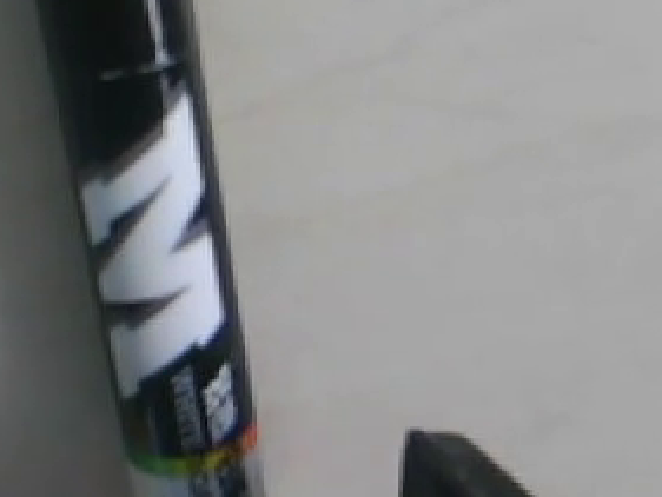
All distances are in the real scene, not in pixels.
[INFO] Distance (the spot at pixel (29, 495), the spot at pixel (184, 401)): 3.1 centimetres.
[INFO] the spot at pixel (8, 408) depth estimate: 13.1 centimetres.
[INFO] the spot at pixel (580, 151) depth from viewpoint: 13.3 centimetres.
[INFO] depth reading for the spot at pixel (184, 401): 11.8 centimetres.
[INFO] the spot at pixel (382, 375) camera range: 13.9 centimetres.
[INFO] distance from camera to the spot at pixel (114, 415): 13.4 centimetres.
